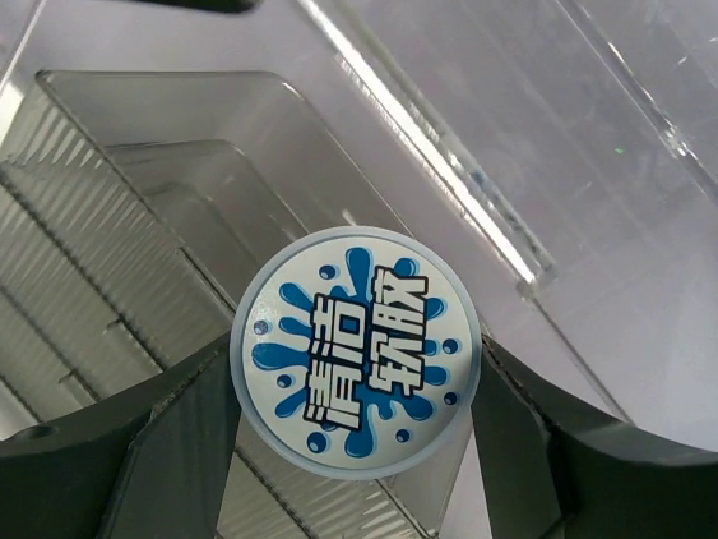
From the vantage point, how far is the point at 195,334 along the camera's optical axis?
20.8cm

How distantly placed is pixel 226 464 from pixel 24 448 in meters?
0.07

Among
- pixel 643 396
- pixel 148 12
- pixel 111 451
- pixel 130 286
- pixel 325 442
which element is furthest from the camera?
pixel 148 12

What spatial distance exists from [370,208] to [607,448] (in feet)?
1.02

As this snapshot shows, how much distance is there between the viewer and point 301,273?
12.8 cm

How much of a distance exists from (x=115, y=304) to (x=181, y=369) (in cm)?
12.9

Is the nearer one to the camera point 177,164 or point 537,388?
point 537,388

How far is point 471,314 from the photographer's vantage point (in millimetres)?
127

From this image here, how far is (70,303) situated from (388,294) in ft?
0.58

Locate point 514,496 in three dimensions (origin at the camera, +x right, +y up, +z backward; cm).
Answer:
(3.2, -4.6, -9.8)

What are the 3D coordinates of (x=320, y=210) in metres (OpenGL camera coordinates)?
(-0.029, 0.044, -0.381)

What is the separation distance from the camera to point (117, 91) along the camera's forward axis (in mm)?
249

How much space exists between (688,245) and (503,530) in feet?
0.82

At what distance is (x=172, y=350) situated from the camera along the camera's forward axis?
215 mm

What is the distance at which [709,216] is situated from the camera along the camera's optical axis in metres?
0.28

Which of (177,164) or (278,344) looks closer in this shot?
(278,344)

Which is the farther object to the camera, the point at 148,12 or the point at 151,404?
the point at 148,12

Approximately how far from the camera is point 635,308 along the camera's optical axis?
305mm

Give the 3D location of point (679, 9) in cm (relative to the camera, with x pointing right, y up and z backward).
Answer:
(16.2, 13.1, -24.9)

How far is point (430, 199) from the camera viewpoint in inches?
13.84

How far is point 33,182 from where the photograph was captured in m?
0.22

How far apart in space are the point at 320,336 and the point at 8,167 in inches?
7.51

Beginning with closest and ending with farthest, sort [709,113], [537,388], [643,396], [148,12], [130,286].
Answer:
[537,388] < [130,286] < [709,113] < [643,396] < [148,12]
